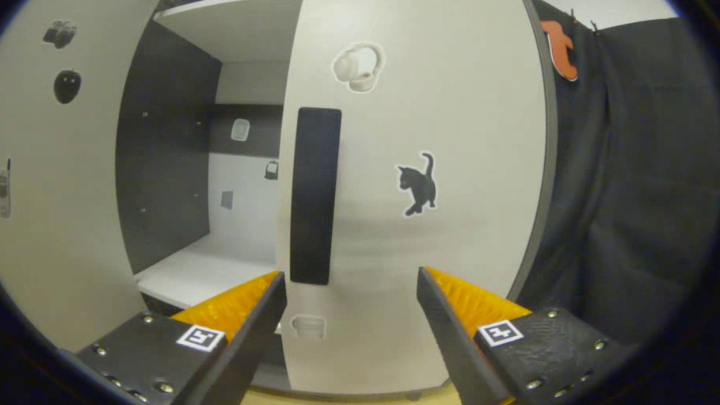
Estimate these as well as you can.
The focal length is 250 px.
Between the cat sticker at (418, 183) and the tall white cabinet at (220, 36), the one closer to the camera is the cat sticker.
For the long black handle at (314, 194), the width is 2.8 centimeters.
Measured from the camera, the farther of the headphone sticker at (356, 66) and the long black handle at (314, 194) is the headphone sticker.
